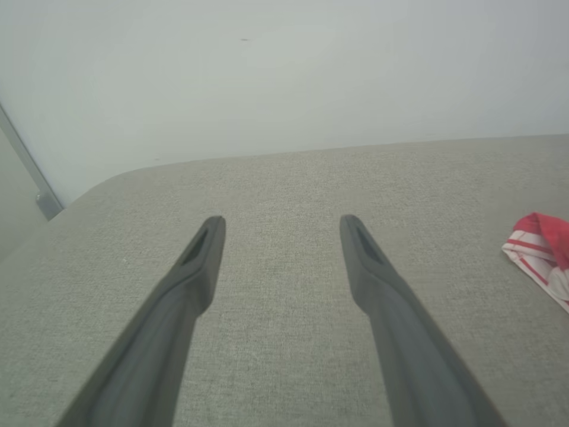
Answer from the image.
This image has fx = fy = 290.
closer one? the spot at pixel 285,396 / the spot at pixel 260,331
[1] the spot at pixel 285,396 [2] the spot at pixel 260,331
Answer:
1
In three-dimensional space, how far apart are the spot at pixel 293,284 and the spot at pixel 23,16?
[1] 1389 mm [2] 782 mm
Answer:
2
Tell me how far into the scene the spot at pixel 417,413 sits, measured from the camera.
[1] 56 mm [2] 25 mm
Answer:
1
